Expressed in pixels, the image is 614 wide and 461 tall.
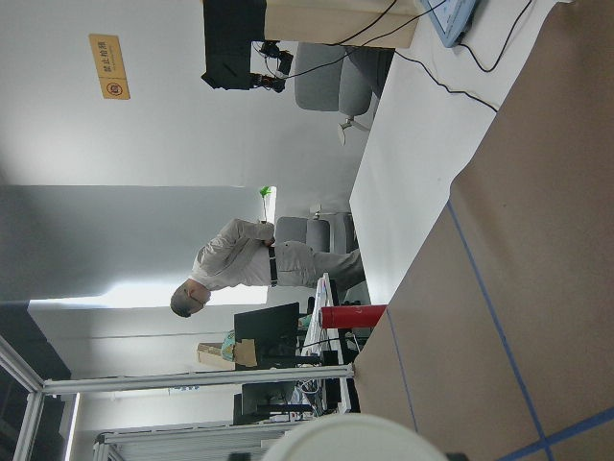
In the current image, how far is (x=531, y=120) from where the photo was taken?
567 millimetres

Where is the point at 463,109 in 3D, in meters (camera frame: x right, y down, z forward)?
(0.327, -0.250, 0.933)

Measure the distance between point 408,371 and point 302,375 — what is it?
0.47 metres

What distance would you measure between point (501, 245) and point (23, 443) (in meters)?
1.25

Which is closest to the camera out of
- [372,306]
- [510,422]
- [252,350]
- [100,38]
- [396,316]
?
[510,422]

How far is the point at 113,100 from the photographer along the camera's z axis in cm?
273.6

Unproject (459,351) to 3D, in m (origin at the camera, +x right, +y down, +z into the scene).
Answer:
(0.258, 0.210, 0.758)

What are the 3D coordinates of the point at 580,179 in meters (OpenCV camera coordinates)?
(0.302, -0.055, 0.490)

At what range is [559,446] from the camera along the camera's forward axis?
52.3cm

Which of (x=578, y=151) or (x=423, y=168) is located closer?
(x=578, y=151)

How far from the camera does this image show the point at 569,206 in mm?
506

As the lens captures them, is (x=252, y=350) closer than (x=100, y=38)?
Yes

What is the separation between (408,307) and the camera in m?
0.97

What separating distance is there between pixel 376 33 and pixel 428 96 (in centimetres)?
23.2

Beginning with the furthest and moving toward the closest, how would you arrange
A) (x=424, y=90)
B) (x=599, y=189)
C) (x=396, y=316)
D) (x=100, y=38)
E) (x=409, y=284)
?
(x=100, y=38) > (x=424, y=90) > (x=396, y=316) > (x=409, y=284) > (x=599, y=189)

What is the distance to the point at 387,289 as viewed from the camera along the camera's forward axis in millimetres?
1392

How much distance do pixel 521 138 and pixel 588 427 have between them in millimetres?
354

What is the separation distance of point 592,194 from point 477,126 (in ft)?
1.46

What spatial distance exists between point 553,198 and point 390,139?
85.4 centimetres

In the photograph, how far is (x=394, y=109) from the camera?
1323 millimetres

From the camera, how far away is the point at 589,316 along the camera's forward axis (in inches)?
18.89

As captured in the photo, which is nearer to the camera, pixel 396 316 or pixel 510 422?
pixel 510 422

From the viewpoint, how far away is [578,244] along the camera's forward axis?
1.621 ft
